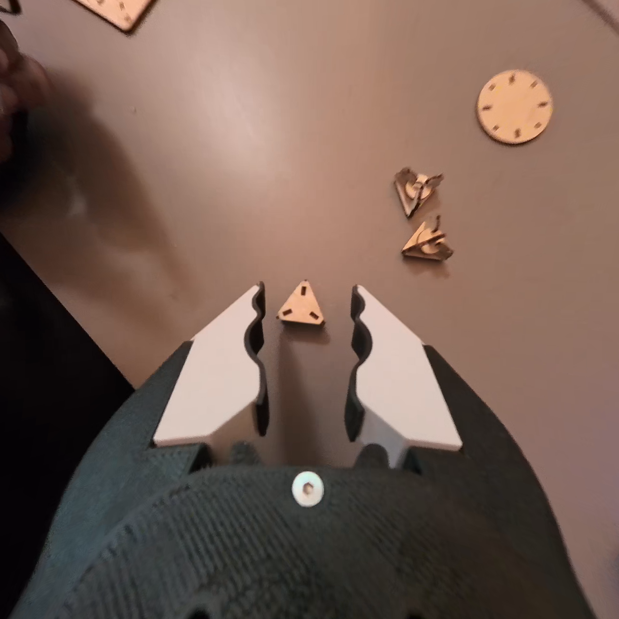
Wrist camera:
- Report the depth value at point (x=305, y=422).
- It's about 18.2cm away.
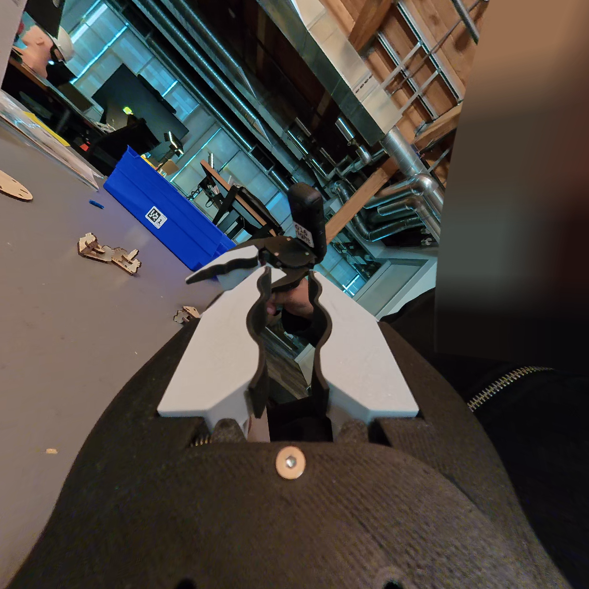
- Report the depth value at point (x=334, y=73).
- It's about 235.4cm away.
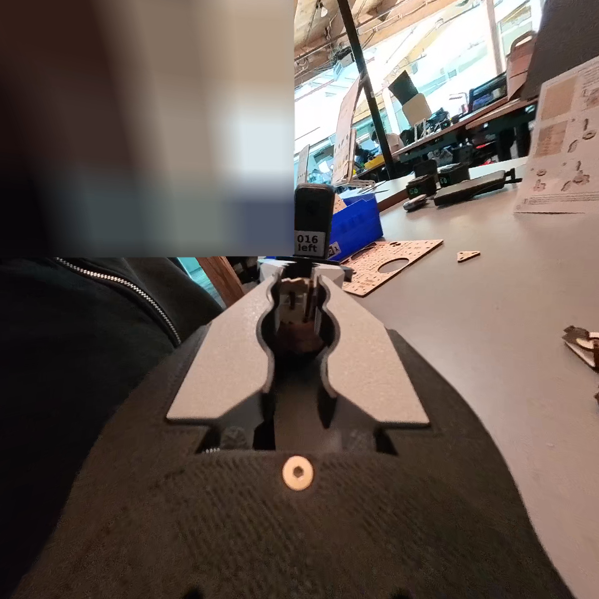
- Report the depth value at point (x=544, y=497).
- It's about 12.4cm away.
